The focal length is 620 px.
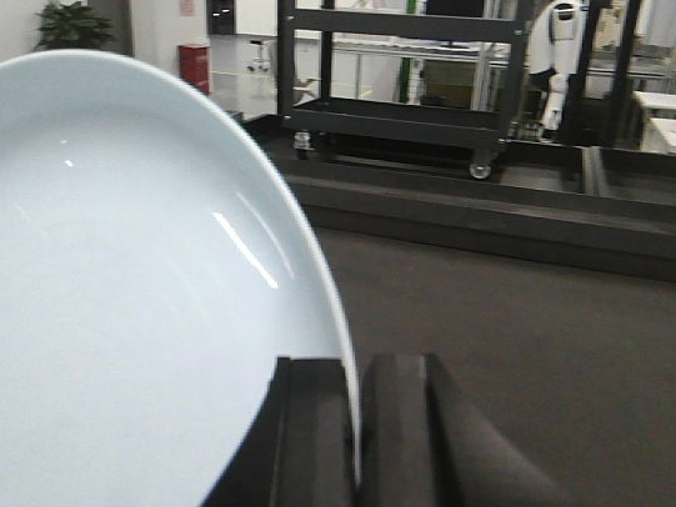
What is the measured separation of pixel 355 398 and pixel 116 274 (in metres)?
0.101

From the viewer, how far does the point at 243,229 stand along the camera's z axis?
16.8 centimetres

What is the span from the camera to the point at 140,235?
17.9 centimetres

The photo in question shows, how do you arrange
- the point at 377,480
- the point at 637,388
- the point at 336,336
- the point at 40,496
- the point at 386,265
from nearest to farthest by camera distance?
1. the point at 377,480
2. the point at 336,336
3. the point at 40,496
4. the point at 637,388
5. the point at 386,265

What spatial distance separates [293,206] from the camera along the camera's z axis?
5.80 inches

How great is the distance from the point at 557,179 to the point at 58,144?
5.242ft

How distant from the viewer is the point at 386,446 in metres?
0.092

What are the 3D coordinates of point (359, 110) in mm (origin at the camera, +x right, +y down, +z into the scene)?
(68, -460, 1960)

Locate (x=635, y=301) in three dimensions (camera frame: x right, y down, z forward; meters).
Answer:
(0.428, 0.069, 0.889)

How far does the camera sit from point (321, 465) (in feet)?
0.283

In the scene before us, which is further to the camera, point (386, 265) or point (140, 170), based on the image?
point (386, 265)

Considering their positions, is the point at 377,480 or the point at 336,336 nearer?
the point at 377,480

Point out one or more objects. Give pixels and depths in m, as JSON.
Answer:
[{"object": "plate", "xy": [116, 326], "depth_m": 0.176}, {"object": "raised ledge", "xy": [515, 217], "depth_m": 0.998}]

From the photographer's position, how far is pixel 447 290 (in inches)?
35.97

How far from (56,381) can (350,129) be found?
165.1 centimetres

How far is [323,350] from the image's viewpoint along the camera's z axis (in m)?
0.152

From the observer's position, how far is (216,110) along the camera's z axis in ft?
0.514

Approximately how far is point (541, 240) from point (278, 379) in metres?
0.955
